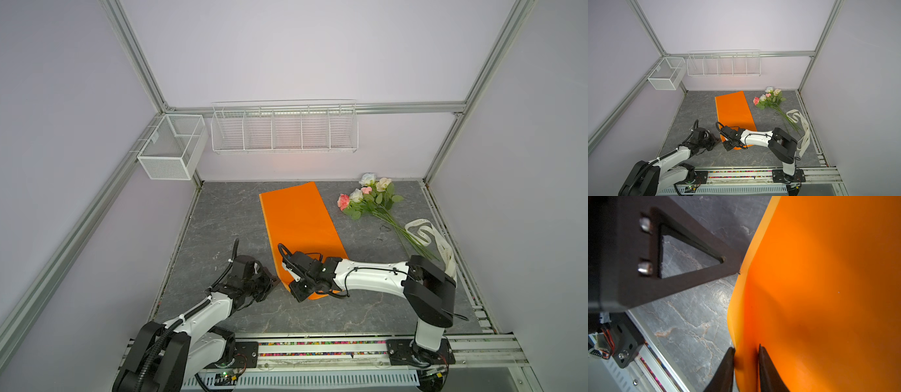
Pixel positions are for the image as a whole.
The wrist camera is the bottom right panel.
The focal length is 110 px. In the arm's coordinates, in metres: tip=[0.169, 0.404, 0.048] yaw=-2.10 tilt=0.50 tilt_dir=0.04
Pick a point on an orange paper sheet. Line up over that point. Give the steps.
Orange paper sheet: pixel (825, 280)
Spot straight below the gripper: (744, 353)
Error right in the picture ≈ 0.070 m
Error up in the picture ≈ 0.058 m
Picture right, in the arm's axes = (cos(yaw), sin(yaw)) = (cos(-2.10), sin(-2.10)) = (-0.505, -0.863)
Picture up, in the arm's axes = (-sin(yaw), cos(yaw)) = (0.863, -0.505)
Move = error right · picture right + error up · picture up = 0.070 · (-0.505, -0.863) + 0.058 · (0.863, -0.505) = (0.015, -0.090) m
Goal = tip + move = (0.169, 0.404) + (0.015, -0.090) = (0.184, 0.314) m
Length of the move = √(0.015² + (-0.090)²) = 0.091 m
Lined up already (within 0.02 m)? 0.091 ≥ 0.02, so no
